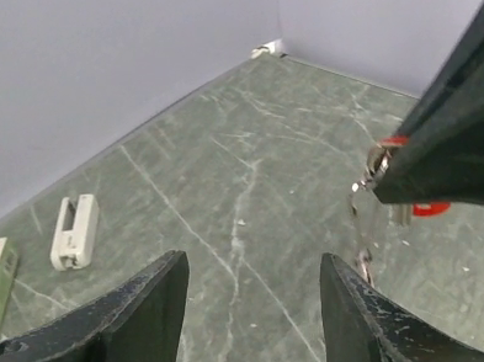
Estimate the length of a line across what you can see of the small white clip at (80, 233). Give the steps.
Actual span ≈ 4.5 cm
Opposite edges: (55, 229), (95, 236)
Span in pixels = √((95 − 55)² + (236 − 229)²) = 41 px
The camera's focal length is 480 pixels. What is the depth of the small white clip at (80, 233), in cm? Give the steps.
Depth = focal length × actual span ÷ span in pixels = 480 × 4.5 ÷ 41 = 52.7 cm
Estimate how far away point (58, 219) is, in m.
0.56
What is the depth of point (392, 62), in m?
0.78
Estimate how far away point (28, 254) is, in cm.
56.5
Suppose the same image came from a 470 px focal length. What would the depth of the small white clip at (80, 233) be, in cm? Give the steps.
Depth = focal length × actual span ÷ span in pixels = 470 × 4.5 ÷ 41 = 51.6 cm
